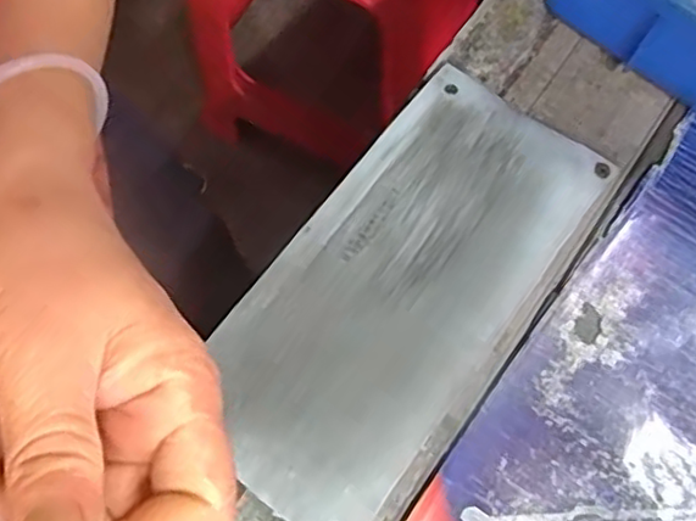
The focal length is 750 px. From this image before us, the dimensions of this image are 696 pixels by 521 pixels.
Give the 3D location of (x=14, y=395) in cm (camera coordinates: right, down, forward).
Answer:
(-8.4, 3.4, 19.6)

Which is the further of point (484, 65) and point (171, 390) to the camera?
point (484, 65)

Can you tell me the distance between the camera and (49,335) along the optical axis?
0.659ft

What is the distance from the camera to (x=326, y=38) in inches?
42.56

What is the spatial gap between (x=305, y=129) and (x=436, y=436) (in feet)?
2.07

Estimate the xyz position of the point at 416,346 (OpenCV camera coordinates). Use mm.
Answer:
(28, 35, 309)

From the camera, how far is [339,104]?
111.3 centimetres

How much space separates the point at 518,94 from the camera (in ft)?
1.13

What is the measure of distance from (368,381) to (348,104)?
85.1 centimetres

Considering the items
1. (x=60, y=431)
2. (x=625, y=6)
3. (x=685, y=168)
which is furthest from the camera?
(x=685, y=168)

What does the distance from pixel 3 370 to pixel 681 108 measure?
301mm

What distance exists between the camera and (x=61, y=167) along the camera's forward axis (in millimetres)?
239

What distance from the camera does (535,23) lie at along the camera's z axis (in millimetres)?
355

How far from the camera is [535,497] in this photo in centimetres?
30.1

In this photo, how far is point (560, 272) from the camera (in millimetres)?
321

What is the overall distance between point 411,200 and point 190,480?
16.1 centimetres

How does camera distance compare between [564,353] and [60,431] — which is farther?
[564,353]

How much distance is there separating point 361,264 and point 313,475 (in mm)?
86

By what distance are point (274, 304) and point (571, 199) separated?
137 millimetres

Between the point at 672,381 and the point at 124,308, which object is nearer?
the point at 124,308

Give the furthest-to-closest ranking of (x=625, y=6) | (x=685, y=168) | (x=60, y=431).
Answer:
(x=685, y=168), (x=625, y=6), (x=60, y=431)

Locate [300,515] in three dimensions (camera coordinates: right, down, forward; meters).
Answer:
(-0.018, 0.096, 0.294)

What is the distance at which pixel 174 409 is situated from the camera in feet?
0.69
